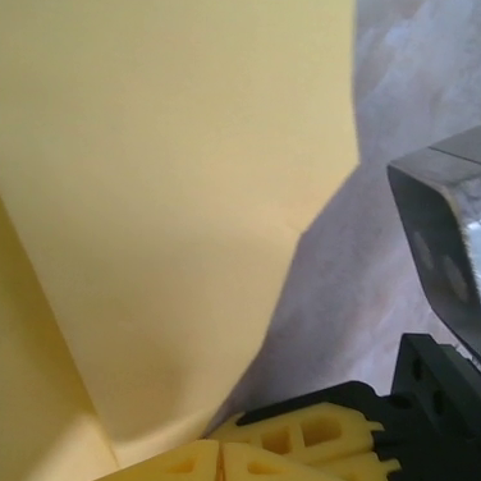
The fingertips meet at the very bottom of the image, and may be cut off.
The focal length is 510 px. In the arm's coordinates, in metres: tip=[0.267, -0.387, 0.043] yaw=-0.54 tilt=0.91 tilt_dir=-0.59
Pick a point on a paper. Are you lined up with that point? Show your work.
Paper: at (113, 201)
Spot straight below the gripper: (121, 402)
Gap right in the picture ≈ 0.004 m
Gap up in the picture ≈ 0.044 m
Picture right, in the arm's axes = (cos(yaw), sin(yaw)) = (cos(-0.54), sin(-0.54)) = (0.858, -0.514)
Picture up, in the arm's axes = (-sin(yaw), cos(yaw)) = (0.514, 0.858)
Move = gap right × picture right + gap up × picture up = 0.004 × (0.858, -0.514) + 0.044 × (0.514, 0.858) = (0.026, 0.036) m
Goal = tip + move = (0.267, -0.387) + (0.026, 0.036) = (0.293, -0.351) m
Distance to move = √(0.026² + 0.036²) = 0.044 m
Lined up (within 0.02 m)? 0.044 ≥ 0.02, so no
